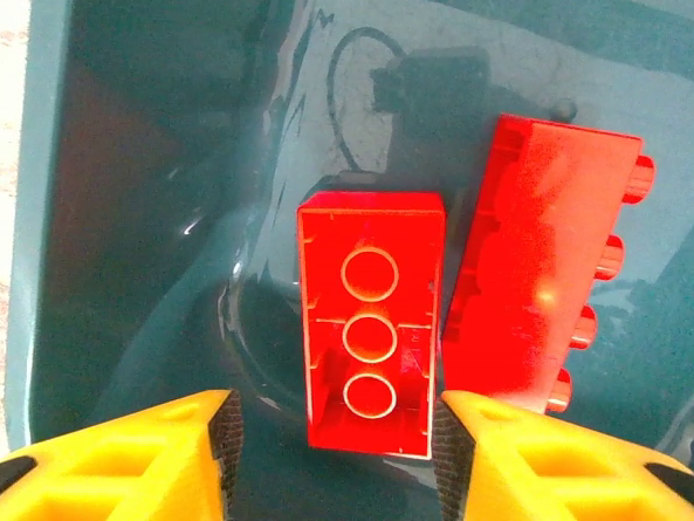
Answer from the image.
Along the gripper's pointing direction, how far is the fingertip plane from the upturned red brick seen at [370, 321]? 19 mm.
